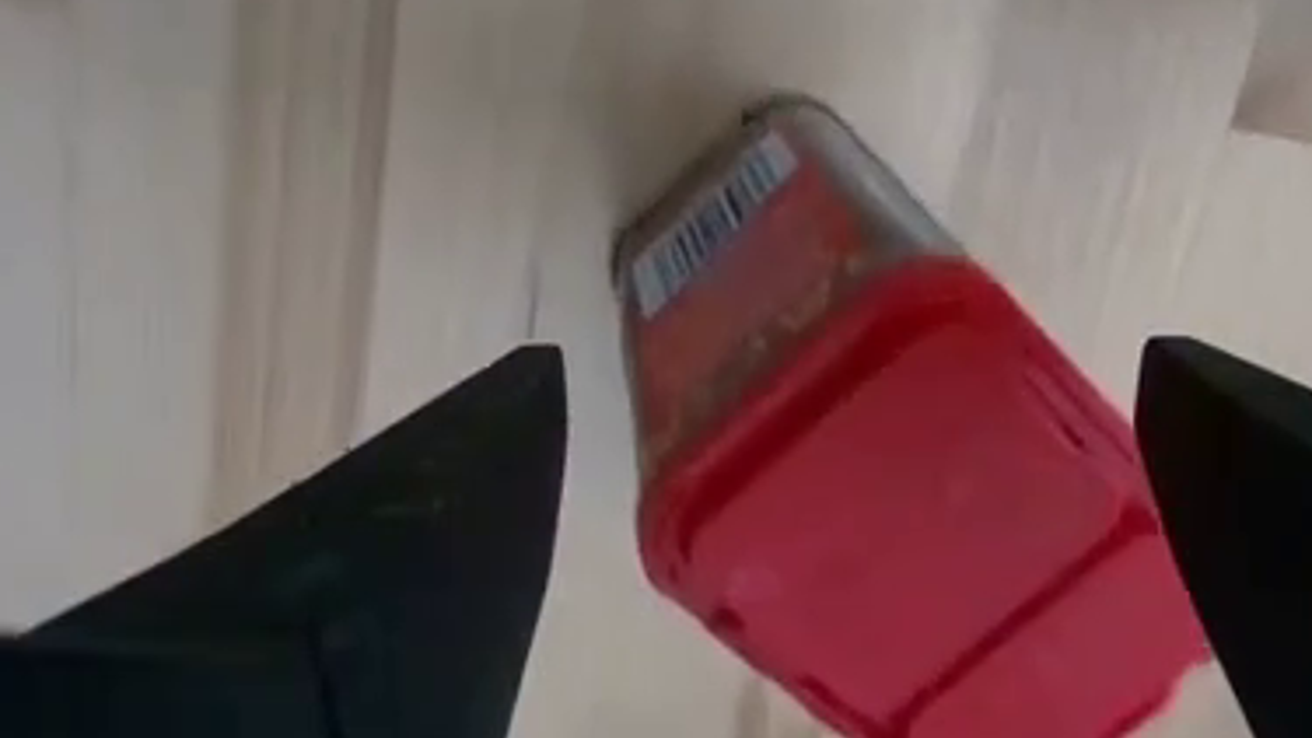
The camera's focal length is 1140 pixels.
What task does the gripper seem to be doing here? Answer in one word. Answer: Grasping
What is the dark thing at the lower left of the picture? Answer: It is one of the gripper's black fingers.
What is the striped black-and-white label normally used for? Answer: It is a barcode, which is scanned to identify a product.
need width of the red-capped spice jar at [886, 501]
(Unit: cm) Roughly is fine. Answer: 5 centimetres.
